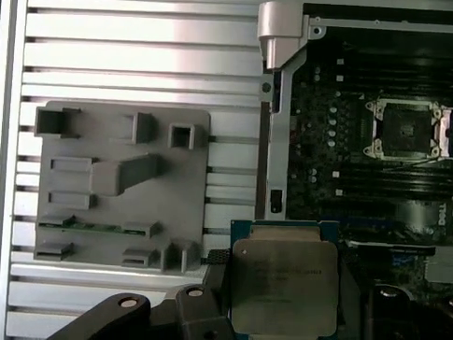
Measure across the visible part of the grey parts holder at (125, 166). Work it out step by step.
True span ~ 21.7 cm
Opposite edges: (40, 180), (204, 192)
Span in the image = sqrt((204 - 40)**2 + (192 - 180)**2) = 164 px
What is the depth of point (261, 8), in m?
0.322
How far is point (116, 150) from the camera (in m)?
0.480
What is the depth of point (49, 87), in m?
0.495
